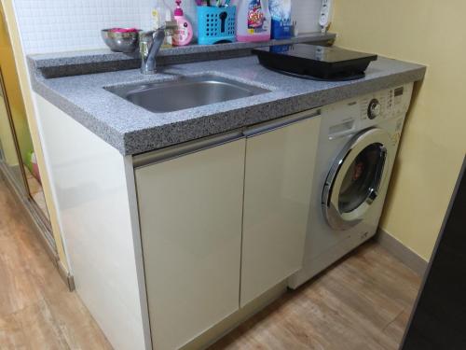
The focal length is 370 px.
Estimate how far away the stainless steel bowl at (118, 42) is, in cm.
134.4
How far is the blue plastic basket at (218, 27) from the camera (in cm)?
161.2
